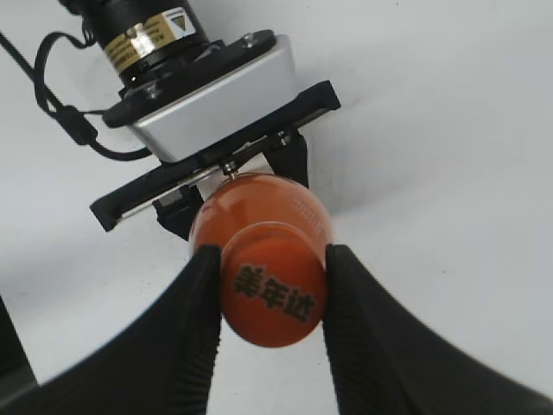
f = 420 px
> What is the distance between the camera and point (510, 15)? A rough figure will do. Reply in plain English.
The depth at point (510, 15) is 14in.
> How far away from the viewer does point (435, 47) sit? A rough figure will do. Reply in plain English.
The distance from the camera to point (435, 47) is 14in.
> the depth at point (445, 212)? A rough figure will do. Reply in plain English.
The depth at point (445, 212) is 14in.
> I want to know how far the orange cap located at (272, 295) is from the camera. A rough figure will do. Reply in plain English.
The orange cap located at (272, 295) has a depth from the camera of 4in.
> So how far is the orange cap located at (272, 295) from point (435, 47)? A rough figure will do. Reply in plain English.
The distance of the orange cap located at (272, 295) from point (435, 47) is about 13in.
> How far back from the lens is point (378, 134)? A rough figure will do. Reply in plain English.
The camera's distance to point (378, 134) comes out to 14in.
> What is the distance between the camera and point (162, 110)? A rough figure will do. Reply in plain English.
From the viewpoint of this photo, point (162, 110) is 7in away.
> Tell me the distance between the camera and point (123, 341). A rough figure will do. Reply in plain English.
The distance from the camera to point (123, 341) is 3in.
